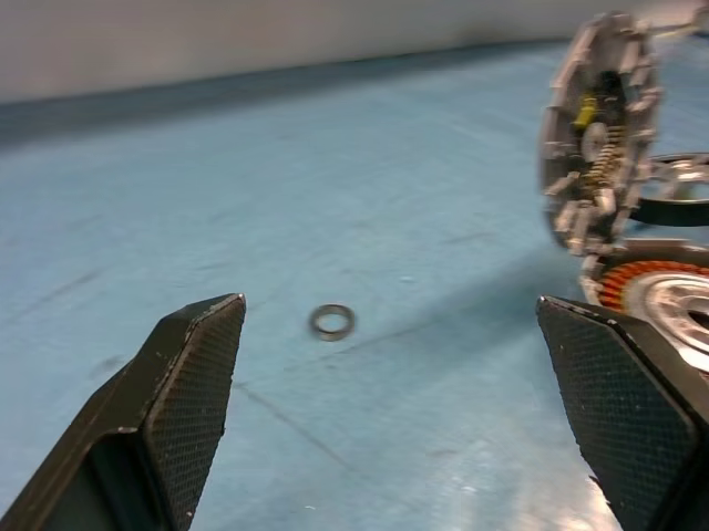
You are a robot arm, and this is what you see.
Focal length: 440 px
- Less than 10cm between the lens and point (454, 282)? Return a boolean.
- False
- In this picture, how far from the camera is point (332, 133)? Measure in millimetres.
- 376mm from the camera.
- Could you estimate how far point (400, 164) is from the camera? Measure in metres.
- 0.331m or so.
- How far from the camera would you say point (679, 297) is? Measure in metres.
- 0.173m or so.
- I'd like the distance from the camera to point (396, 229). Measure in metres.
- I'd say 0.261m.
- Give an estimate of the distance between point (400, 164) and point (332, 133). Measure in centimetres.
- It's about 8.0cm.
